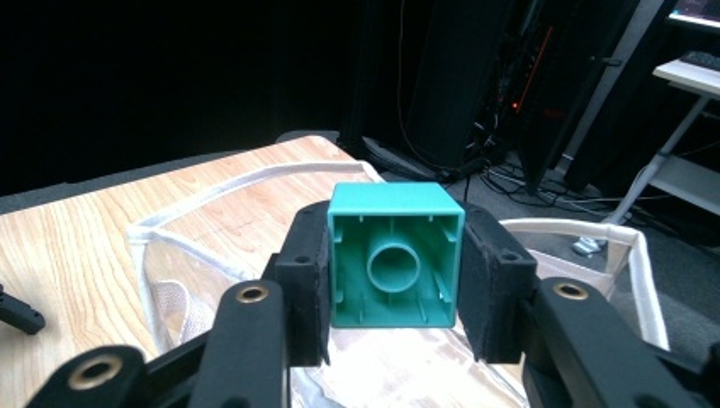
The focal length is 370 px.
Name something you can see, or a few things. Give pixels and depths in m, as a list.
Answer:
- bag [185,255]: 0.204 m
- teal brick [394,264]: 0.096 m

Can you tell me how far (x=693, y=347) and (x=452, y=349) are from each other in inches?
55.78

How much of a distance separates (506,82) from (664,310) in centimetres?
123.7

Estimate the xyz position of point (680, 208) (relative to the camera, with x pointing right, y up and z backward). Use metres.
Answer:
(1.529, -0.013, -1.741)

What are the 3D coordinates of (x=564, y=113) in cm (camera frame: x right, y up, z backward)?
(85.3, 38.3, -151.9)

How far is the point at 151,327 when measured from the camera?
0.702 feet

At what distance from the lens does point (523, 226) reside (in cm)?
22.2

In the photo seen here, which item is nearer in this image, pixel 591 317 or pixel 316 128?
pixel 591 317

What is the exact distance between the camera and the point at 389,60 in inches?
60.57

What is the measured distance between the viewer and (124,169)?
4.300 feet

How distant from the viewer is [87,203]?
0.452 m

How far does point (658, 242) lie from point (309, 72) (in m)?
1.768

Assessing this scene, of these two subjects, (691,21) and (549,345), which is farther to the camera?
(691,21)

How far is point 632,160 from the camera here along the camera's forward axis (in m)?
1.771

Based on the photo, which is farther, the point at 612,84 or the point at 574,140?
the point at 574,140

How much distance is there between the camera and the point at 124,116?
3.978 feet

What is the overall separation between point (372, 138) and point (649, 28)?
1.255 metres

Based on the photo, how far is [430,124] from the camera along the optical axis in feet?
5.459
